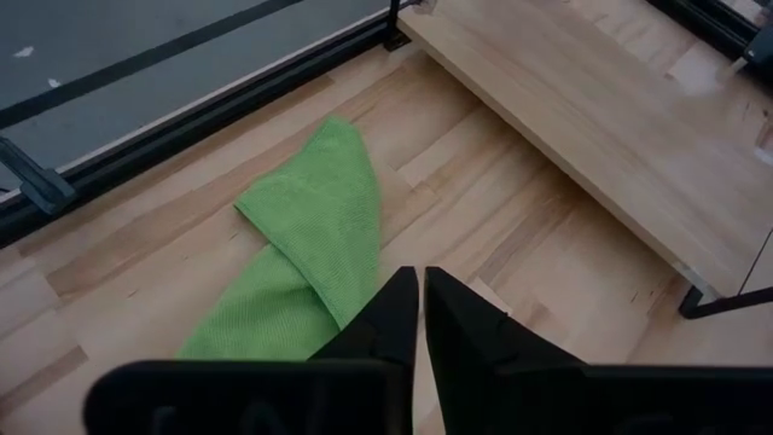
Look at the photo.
**how much sideways and how much vertical for the gripper to target the green cloth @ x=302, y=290
Tell me briefly.**
Shift 7.3 cm left and 8.6 cm down.

**Please report the distance between the lens and the green cloth. Tell me briefly.**
Approximately 27.9 cm.

